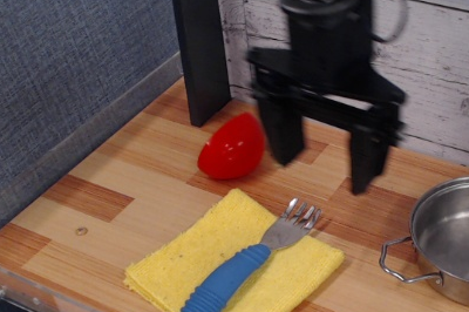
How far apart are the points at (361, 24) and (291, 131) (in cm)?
8.6
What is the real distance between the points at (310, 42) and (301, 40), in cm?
0.5
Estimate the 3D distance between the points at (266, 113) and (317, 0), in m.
0.084
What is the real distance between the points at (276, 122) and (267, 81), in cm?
2.4
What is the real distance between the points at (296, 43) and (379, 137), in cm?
6.7
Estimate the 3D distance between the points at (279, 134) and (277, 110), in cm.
1.7
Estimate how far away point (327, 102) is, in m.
0.404
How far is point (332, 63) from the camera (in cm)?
37.0
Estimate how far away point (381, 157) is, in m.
0.421
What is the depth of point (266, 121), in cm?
42.0
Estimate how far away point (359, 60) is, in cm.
39.4
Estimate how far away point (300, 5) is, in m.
0.353
